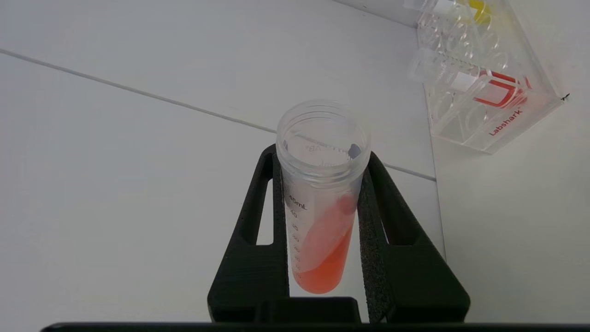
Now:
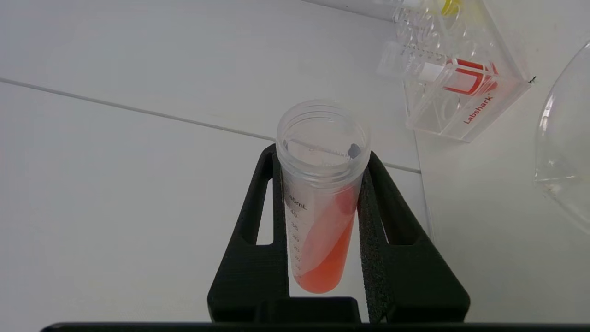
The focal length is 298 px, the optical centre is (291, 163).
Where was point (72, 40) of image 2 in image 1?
[95, 22]
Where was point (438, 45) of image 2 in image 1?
[469, 55]
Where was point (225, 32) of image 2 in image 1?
[248, 25]
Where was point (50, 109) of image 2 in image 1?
[71, 90]
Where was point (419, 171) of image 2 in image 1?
[434, 179]
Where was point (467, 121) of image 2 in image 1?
[492, 133]
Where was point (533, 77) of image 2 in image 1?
[566, 94]
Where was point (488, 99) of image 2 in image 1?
[517, 113]
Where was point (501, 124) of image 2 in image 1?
[527, 139]
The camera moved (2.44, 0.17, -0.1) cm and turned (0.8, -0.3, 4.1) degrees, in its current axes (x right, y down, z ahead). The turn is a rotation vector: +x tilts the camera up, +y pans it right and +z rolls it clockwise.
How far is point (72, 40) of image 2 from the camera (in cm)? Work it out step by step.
Match in image 1: (95, 22)
Lens distortion: small
Corrected for the turn = (95, 22) rotated by (-0.8, 0.3, -4.1) degrees = (89, 42)
Parallax in x = 89 − 72 = 17 px
Pixels from centre = 89 − 291 = -202 px
Depth = (focal length × move right − pixels from centre × move ahead) / parallax = (298 × 2.44 − (-202) × (-0.1)) / 17 = (727.12 − 20.2) / 17 = 706.92 / 17 = 41.6 cm
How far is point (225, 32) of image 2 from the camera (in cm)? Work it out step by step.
Match in image 1: (248, 25)
Lens distortion: small
Corrected for the turn = (248, 25) rotated by (-0.8, 0.3, -4.1) degrees = (240, 33)
Parallax in x = 240 − 225 = 15 px
Pixels from centre = 240 − 291 = -51 px
Depth = (focal length × move right − pixels from centre × move ahead) / parallax = (298 × 2.44 − (-51) × (-0.1)) / 15 = (727.12 − 5.1) / 15 = 722.02 / 15 = 48.1 cm
